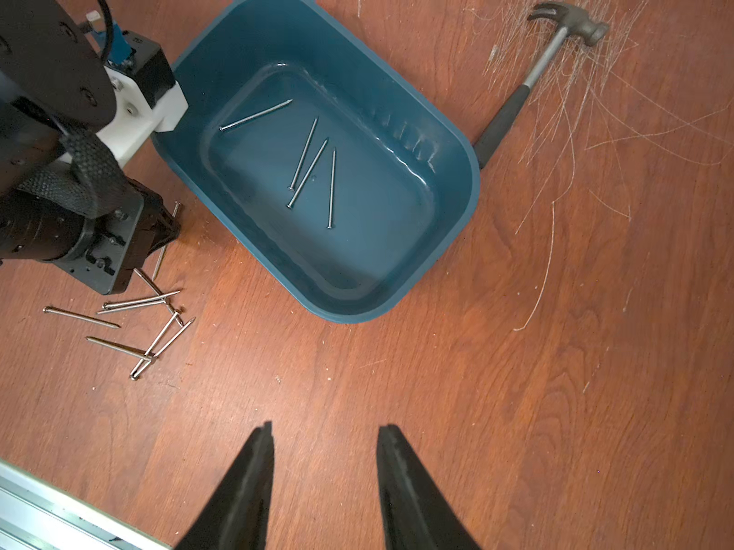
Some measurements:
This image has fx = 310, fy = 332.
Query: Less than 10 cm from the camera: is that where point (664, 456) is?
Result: No.
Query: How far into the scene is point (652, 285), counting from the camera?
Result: Approximately 29.9 cm.
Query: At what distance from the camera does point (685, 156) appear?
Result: Approximately 31.4 cm.
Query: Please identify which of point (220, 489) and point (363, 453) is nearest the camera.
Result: Point (220, 489).
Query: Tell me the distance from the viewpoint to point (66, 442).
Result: Approximately 25.0 cm.
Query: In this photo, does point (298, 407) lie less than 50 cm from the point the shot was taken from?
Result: Yes.
